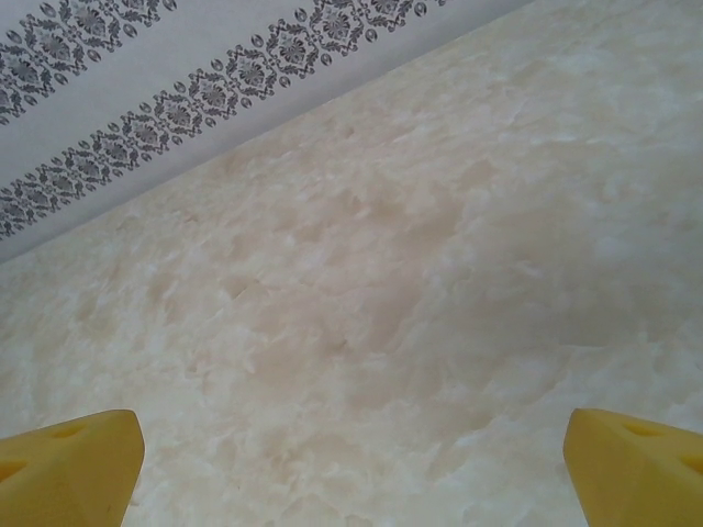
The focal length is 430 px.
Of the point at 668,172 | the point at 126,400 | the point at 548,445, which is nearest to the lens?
the point at 548,445

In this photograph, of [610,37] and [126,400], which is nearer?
[610,37]

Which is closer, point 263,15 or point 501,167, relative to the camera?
point 501,167

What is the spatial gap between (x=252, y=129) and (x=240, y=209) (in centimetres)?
14.3

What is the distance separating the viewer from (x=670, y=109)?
0.995 ft

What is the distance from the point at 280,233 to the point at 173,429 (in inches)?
8.03

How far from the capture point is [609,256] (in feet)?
0.880

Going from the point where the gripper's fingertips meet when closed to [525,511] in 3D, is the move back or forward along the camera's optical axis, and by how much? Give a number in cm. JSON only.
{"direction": "forward", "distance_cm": 12.5}

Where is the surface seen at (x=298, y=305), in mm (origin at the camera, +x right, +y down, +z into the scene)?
(-46, 32, 373)

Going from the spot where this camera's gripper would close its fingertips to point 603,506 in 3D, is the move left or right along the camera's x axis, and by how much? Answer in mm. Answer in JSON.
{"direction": "right", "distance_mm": 48}

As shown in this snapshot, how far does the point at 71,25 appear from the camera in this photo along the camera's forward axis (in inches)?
18.72

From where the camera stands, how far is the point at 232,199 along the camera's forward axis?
52.1 cm

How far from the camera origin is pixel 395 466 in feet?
0.855

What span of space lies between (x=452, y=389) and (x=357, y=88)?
0.392 meters

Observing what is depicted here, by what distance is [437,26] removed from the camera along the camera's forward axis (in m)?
0.483

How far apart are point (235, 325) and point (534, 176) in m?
0.283

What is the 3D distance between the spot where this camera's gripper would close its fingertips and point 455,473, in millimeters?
179

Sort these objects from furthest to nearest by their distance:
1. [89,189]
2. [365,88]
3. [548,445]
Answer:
[89,189], [365,88], [548,445]

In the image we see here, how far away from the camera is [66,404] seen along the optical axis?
45.5cm

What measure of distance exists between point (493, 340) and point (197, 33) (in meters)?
0.462

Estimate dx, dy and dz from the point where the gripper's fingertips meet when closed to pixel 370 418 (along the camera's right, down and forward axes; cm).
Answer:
(1.2, 6.4, 19.2)

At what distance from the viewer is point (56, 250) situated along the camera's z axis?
2.293ft

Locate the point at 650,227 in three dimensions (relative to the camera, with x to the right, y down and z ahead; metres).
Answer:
(0.186, -0.025, 0.265)

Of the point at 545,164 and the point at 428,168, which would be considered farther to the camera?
the point at 428,168

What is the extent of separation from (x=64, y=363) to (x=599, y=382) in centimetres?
54.4

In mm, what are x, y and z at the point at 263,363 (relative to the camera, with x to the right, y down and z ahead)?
(-73, 79, 355)

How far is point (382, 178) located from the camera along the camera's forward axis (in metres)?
0.410
